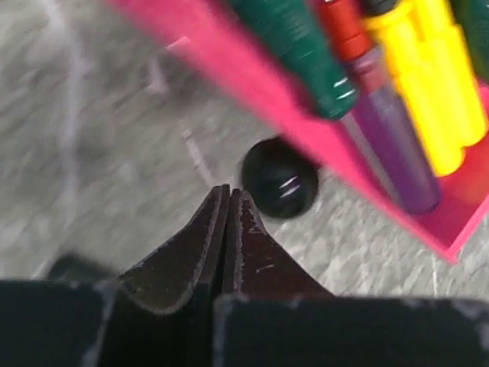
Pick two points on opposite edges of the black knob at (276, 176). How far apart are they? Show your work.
Actual size ~ 2.9 cm
Endpoints: (250, 150), (309, 209)
Apparent size = sqrt((309 - 250)**2 + (209 - 150)**2) = 83 px
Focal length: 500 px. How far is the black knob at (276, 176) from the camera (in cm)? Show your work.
Depth = focal length * actual size / apparent size = 500 * 2.9 / 83 = 17.5 cm
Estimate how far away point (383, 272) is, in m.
0.346
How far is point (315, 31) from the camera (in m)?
0.164
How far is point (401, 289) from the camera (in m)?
0.356
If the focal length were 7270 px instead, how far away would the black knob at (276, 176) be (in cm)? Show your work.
Depth = focal length * actual size / apparent size = 7270 * 2.9 / 83 = 254.0 cm
